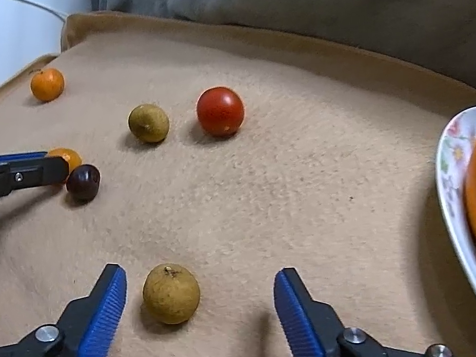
**Can you tell how far the red tomato near (221,113) is from the camera? No need to be exact.**
193mm

**How wide is the red tomato near (221,113), so I know how far to open the claw? No need to be exact.**
31mm

